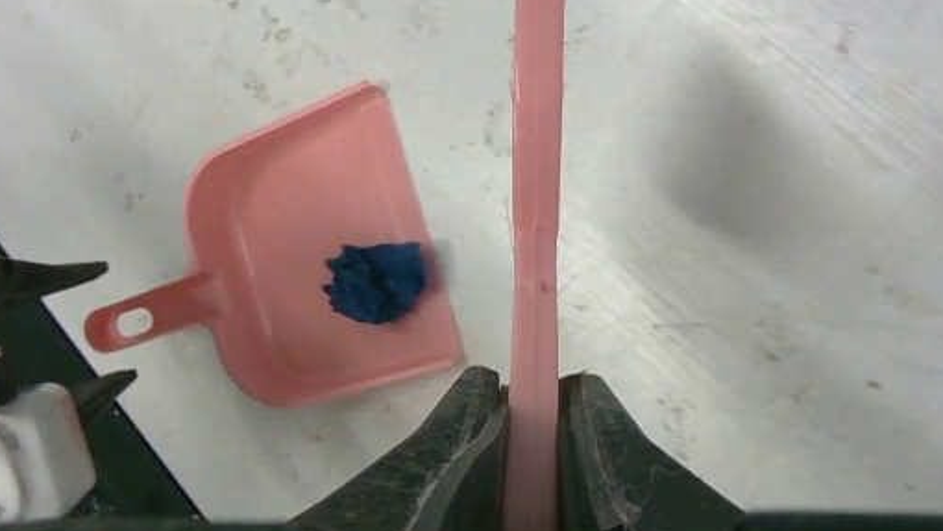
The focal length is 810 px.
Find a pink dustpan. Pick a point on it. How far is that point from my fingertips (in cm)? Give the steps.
Where the fingertips would meet: at (530, 387), depth ≈ 14.9 cm
Pink dustpan: at (306, 189), depth ≈ 42.6 cm
Ahead = object depth - fingertip depth = 42.6 - 14.9 = 27.7 cm
Right of the fingertips ≈ -12.5 cm
Down from the fingertips ≈ -7.1 cm
Distance = √(ahead² + right² + down²) = √(27.7² + (-12.5)² + (-7.1)²) = 31.2 cm
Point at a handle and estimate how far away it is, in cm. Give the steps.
Position in the image: (180, 304)
Edge pixels: (85, 336), (215, 292)
Size in pixels = √((215 - 85)² + (336 - 292)²) = 137 px
True size ≈ 7.2 cm
Distance from the camera = focal length × true size / size in pixels = 810 × 7.2 / 137 = 42.6 cm
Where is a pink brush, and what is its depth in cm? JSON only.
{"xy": [527, 530], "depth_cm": 12.6}
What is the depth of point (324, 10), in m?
0.409
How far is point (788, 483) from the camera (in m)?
0.337
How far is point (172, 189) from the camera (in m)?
0.468
